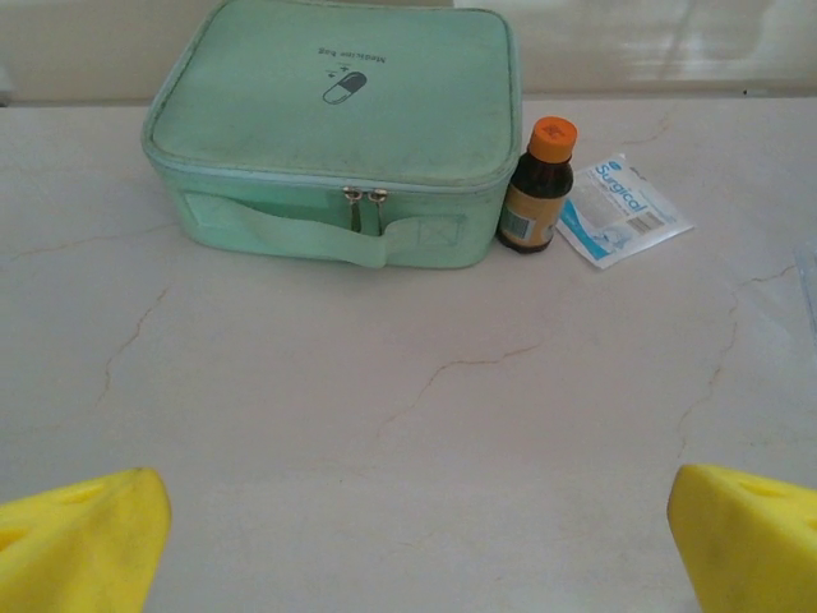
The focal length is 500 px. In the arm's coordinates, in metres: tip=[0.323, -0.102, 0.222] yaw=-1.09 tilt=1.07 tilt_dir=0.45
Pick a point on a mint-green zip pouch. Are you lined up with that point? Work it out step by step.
Mint-green zip pouch: at (335, 134)
Where the gripper would land if lowered vertically: (398, 600)
Error right in the picture ~ -0.047 m
Error up in the picture ~ 0.259 m
Picture right, in the arm's axes = (cos(yaw), sin(yaw)) = (cos(-1.09), sin(-1.09)) = (0.462, -0.887)
Picture up, in the arm's axes = (-sin(yaw), cos(yaw)) = (0.887, 0.462)
Move = error right * picture right + error up * picture up = -0.047 * (0.462, -0.887) + 0.259 * (0.887, 0.462) = (0.208, 0.161) m
New position = tip + move = (0.323, -0.102) + (0.208, 0.161) = (0.531, 0.059) m
Length of the move = sqrt(0.208**2 + 0.161**2) = 0.263 m
Lined up (within 0.02 m)? 0.263 >= 0.02, so no
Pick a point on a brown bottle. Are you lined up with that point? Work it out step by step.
Brown bottle: at (536, 202)
Where the gripper would land if lowered vertically: (398, 600)
Error right in the picture ~ 0.092 m
Error up in the picture ~ 0.233 m
Picture right, in the arm's axes = (cos(yaw), sin(yaw)) = (cos(-1.09), sin(-1.09)) = (0.462, -0.887)
Picture up, in the arm's axes = (-sin(yaw), cos(yaw)) = (0.887, 0.462)
Move = error right * picture right + error up * picture up = 0.092 * (0.462, -0.887) + 0.233 * (0.887, 0.462) = (0.249, 0.026) m
New position = tip + move = (0.323, -0.102) + (0.249, 0.026) = (0.572, -0.076) m
Length of the move = sqrt(0.249**2 + 0.026**2) = 0.250 m
Lined up (within 0.02 m)? 0.250 >= 0.02, so no
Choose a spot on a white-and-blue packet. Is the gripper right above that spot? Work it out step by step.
White-and-blue packet: at (623, 211)
Where the gripper would land if lowered vertically: (398, 600)
Error right in the picture ~ 0.183 m
Error up in the picture ~ 0.278 m
Picture right, in the arm's axes = (cos(yaw), sin(yaw)) = (cos(-1.09), sin(-1.09)) = (0.462, -0.887)
Picture up, in the arm's axes = (-sin(yaw), cos(yaw)) = (0.887, 0.462)
Move = error right * picture right + error up * picture up = 0.183 * (0.462, -0.887) + 0.278 * (0.887, 0.462) = (0.331, -0.034) m
New position = tip + move = (0.323, -0.102) + (0.331, -0.034) = (0.654, -0.136) m
Length of the move = sqrt(0.331**2 + (-0.034)**2) = 0.333 m
Lined up (within 0.02 m)? 0.333 >= 0.02, so no
